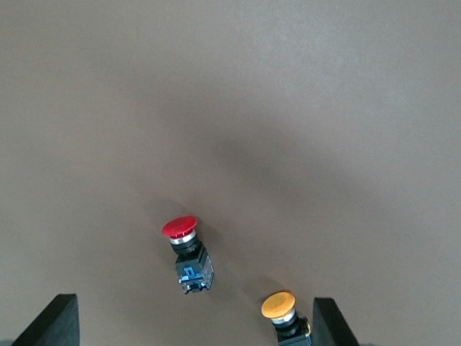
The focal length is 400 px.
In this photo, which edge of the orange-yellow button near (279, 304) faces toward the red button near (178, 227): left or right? left
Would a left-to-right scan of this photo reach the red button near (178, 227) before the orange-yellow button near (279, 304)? yes
